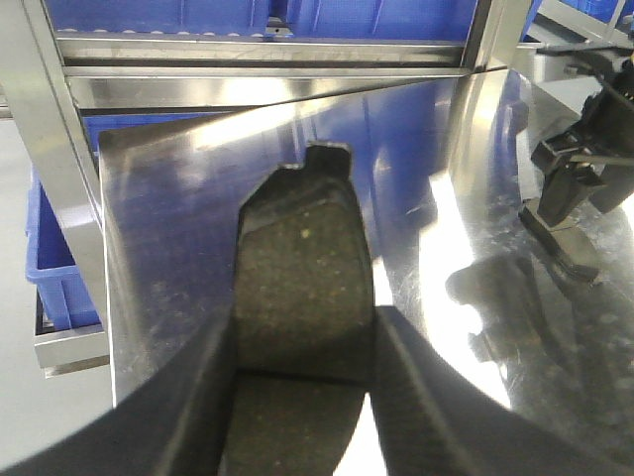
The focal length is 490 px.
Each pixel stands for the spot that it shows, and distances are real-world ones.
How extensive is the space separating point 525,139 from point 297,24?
350 mm

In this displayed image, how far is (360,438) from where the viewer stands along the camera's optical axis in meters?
0.318

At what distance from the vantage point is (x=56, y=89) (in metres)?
0.535

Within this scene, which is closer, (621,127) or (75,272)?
(621,127)

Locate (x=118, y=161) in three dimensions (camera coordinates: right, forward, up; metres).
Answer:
(-0.207, 0.547, 0.063)

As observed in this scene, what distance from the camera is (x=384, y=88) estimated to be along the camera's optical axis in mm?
708

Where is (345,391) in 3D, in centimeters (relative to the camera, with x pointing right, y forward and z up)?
(1.0, 11.7, -4.1)

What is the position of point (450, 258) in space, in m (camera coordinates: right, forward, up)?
(0.134, 0.448, -0.037)

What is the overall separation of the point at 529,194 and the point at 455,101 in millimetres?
208

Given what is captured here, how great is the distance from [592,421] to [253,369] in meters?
0.325

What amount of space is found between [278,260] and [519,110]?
64.6cm

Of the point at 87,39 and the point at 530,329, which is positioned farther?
the point at 87,39

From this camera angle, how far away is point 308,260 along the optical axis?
0.357 ft

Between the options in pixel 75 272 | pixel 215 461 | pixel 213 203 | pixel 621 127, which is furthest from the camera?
pixel 75 272

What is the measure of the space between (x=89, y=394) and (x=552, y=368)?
1.171 meters

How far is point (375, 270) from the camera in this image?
43.2 centimetres

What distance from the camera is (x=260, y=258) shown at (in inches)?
4.29

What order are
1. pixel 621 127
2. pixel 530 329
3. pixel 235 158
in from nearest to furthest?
pixel 621 127
pixel 530 329
pixel 235 158

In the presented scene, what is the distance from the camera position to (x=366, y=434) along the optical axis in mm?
319

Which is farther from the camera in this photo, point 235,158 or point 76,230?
point 76,230

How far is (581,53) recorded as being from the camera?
39.1 centimetres

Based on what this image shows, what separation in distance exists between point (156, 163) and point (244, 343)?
0.470m

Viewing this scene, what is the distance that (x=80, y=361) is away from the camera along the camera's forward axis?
88.6 centimetres
